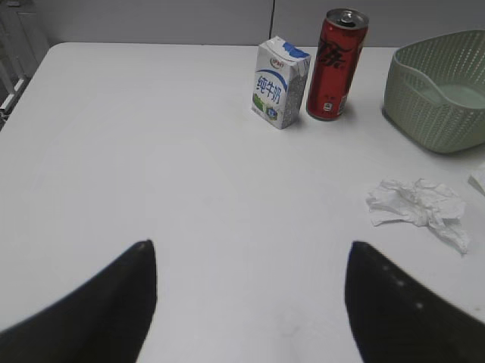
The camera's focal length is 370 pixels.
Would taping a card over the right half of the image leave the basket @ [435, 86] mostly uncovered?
no
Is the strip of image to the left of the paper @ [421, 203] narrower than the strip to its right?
no
